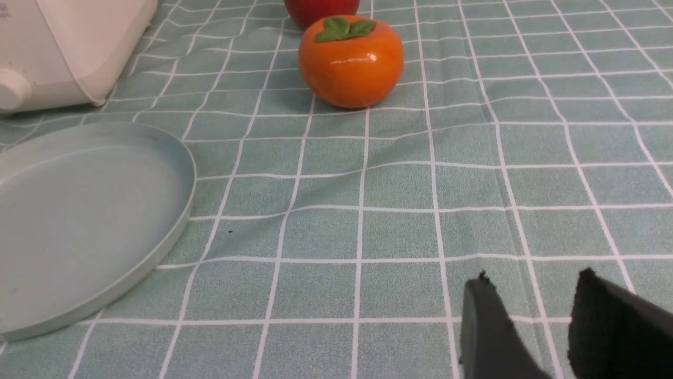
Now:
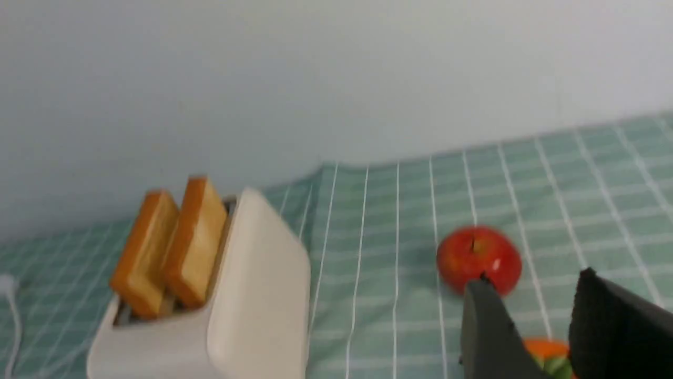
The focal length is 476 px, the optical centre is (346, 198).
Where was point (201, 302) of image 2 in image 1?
out of view
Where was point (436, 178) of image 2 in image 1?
out of view
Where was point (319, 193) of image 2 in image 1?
out of view
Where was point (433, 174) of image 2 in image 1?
out of view
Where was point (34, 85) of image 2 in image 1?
out of view
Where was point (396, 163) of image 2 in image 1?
out of view
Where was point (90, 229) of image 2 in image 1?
out of view
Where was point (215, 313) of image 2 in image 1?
out of view
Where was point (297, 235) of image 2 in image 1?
out of view
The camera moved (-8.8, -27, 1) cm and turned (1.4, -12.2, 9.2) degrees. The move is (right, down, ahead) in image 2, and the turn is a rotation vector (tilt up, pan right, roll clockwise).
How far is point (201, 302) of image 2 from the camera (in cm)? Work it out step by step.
Same point in image 1: out of view, so can't triangulate
Depth by eye ≈ 37.9 cm
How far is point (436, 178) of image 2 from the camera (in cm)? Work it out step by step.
Same point in image 1: out of view, so can't triangulate
Depth by eye ≈ 66.4 cm
